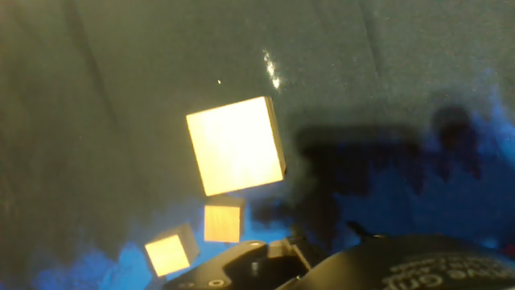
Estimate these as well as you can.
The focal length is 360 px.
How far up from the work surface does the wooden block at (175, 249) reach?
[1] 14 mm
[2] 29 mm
[2]
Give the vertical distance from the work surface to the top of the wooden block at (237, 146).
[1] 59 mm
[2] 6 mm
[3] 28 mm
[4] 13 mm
[1]
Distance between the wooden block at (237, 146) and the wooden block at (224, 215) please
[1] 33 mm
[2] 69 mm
[2]
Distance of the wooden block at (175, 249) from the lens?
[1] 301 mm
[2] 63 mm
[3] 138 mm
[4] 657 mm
[1]
